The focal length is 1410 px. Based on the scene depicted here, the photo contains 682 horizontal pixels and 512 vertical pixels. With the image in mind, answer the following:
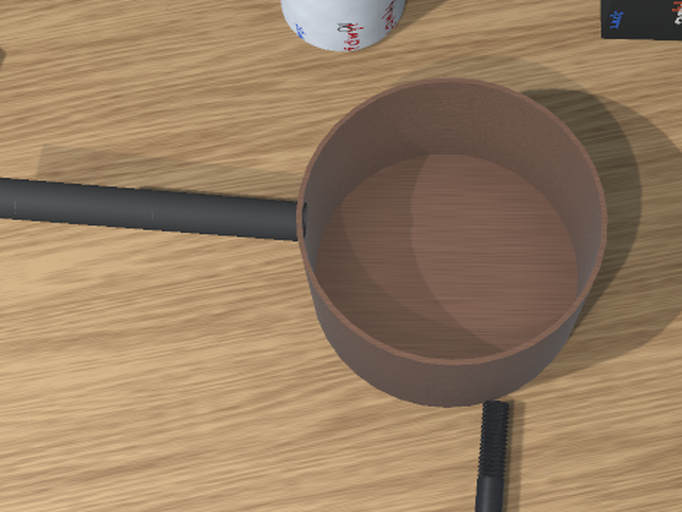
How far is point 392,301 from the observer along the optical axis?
849 millimetres

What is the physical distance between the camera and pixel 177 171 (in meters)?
0.890

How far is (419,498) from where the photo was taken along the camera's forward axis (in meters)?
0.811

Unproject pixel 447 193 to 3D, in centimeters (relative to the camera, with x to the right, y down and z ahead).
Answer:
(6.6, -3.9, 87.3)

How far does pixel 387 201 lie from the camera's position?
2.863ft

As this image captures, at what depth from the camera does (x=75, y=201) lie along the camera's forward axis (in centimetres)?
75.7

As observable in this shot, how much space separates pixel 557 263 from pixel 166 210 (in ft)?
0.800

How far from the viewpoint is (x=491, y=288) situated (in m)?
0.850

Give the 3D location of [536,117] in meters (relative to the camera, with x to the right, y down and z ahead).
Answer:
(0.112, -0.079, 0.800)

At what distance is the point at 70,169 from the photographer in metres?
0.893

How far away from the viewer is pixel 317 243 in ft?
2.803

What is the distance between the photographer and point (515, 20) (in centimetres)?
92.0

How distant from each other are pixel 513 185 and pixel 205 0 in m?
0.241

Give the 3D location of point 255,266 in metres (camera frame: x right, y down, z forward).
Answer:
(-0.052, 0.007, 0.865)
